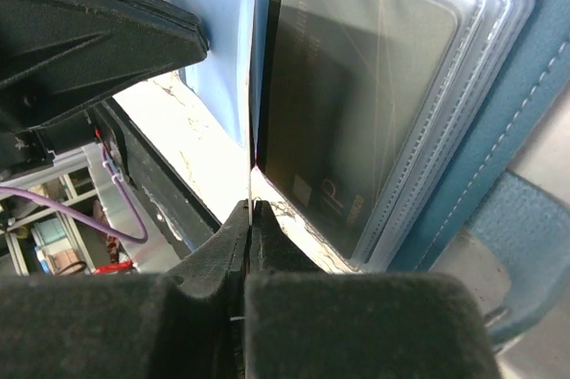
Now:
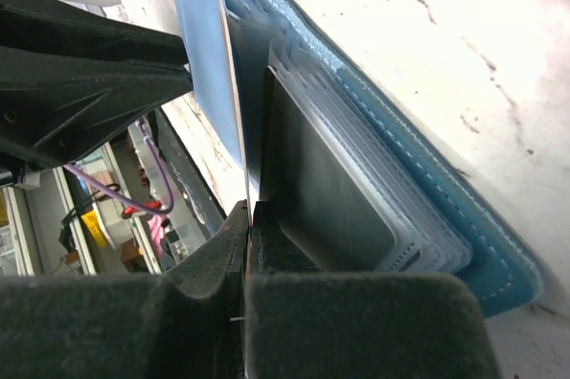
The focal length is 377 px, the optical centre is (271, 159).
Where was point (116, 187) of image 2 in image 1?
[82, 265]
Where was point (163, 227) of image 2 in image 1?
hidden
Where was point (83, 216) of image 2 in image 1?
hidden
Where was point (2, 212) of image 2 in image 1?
out of view
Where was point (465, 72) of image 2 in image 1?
out of view
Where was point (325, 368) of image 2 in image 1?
on the gripper
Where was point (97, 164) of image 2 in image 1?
[60, 243]
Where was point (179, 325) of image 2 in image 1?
on the gripper
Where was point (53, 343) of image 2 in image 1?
on the gripper
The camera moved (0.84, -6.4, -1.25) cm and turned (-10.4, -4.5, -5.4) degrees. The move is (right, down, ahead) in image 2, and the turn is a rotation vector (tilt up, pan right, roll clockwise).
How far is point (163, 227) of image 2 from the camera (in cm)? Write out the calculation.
Match in image 1: hidden, so can't triangulate
Estimated depth ≈ 227.0 cm
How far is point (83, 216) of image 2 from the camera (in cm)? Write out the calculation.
Match in image 1: hidden, so can't triangulate
Estimated depth ≈ 233.4 cm
